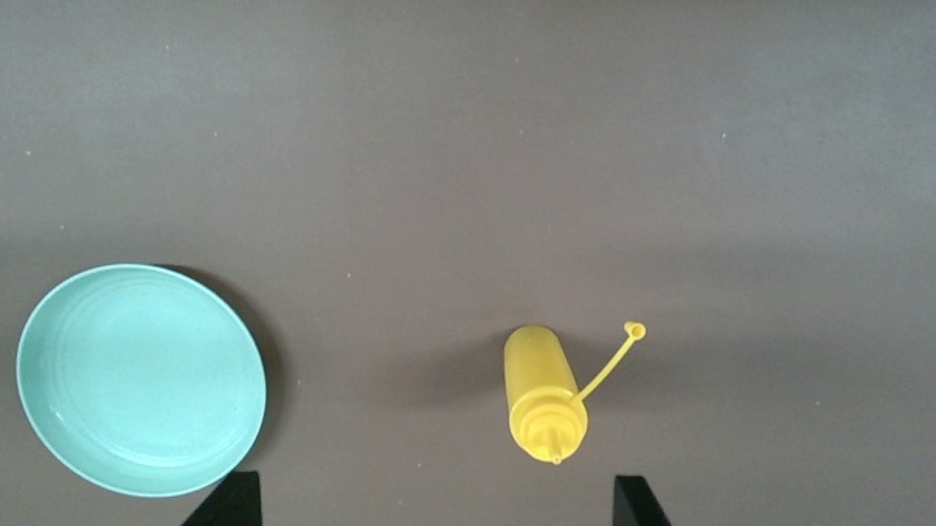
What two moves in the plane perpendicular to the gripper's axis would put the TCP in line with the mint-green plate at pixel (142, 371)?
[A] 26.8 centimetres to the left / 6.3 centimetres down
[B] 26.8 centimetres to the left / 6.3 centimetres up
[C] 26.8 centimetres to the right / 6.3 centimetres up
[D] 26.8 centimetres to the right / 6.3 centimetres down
A

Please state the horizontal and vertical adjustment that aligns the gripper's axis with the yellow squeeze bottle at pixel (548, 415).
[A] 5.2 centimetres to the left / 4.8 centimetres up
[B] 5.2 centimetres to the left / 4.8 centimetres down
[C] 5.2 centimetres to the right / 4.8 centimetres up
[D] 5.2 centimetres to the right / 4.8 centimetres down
D

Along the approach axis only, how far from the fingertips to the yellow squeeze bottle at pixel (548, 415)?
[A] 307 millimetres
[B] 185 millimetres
B

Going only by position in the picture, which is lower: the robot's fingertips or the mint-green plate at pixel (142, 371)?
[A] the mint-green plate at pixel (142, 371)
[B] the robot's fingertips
B

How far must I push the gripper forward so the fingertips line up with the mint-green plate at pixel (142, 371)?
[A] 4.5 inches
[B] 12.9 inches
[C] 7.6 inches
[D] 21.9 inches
B

